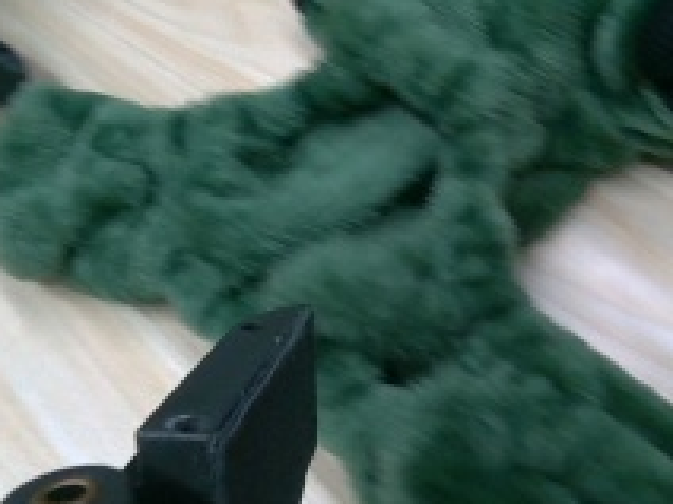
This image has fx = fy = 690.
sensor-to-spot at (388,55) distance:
171 mm
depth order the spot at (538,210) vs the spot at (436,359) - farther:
the spot at (538,210)
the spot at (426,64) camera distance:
168 mm
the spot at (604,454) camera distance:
124 mm
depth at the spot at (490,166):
163 mm
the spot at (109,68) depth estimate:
280 mm
